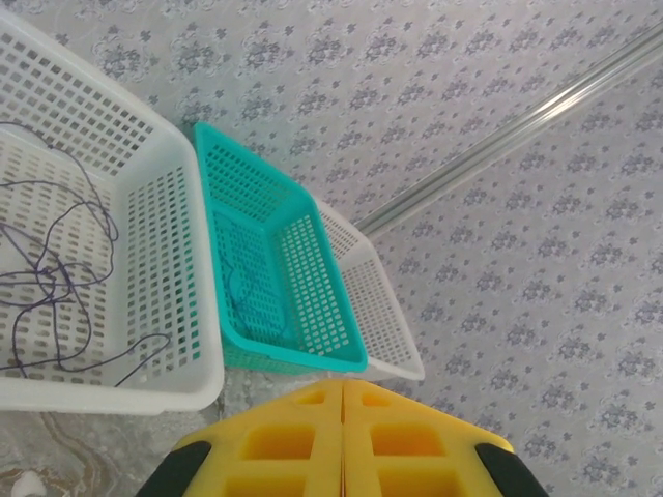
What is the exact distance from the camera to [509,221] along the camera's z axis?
0.809 m

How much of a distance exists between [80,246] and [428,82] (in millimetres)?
562

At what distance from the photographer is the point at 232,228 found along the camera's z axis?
67.1 centimetres

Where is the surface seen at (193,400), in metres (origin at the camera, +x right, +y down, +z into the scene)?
(-0.108, 0.114, 0.304)

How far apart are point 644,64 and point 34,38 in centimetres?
95.3

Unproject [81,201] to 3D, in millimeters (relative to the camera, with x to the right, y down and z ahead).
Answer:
(-280, -52, 441)

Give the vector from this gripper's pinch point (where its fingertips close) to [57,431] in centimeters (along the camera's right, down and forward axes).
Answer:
(-21.9, 10.7, 22.1)

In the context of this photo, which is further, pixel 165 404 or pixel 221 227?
pixel 221 227

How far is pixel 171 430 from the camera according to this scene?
393 millimetres

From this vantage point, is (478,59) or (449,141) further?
(449,141)

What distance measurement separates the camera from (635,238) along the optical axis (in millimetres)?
688

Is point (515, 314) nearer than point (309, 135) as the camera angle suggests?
No

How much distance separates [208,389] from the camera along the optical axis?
32.1 centimetres

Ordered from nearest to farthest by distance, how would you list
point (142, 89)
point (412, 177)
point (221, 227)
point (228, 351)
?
point (228, 351), point (142, 89), point (221, 227), point (412, 177)

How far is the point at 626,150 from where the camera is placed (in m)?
0.734

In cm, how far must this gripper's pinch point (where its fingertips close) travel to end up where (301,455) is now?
2.3

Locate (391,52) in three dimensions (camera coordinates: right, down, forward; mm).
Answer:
(81, -293, 602)

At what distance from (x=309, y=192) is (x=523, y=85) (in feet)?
1.480

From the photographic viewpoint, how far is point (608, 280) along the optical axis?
69.1 cm

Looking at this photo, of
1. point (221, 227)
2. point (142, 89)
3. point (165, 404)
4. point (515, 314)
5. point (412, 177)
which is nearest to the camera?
point (165, 404)

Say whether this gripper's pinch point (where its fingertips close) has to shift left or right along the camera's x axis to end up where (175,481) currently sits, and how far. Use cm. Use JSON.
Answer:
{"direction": "left", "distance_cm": 2.3}

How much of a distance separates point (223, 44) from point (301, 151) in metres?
0.233

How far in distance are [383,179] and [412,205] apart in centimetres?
11.0

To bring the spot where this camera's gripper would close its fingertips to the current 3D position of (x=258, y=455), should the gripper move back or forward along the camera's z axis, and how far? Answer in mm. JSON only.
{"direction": "back", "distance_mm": 24}

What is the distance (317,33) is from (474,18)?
9.69 inches

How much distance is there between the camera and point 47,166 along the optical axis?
431 mm

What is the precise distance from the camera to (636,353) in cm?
64.2
